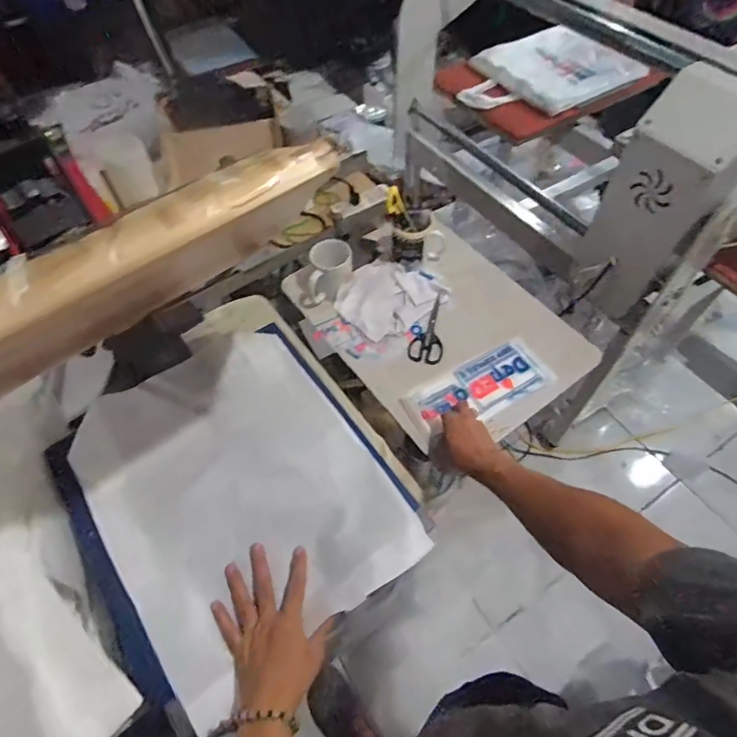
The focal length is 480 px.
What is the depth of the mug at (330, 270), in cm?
97.0
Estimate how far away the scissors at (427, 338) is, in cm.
95.9
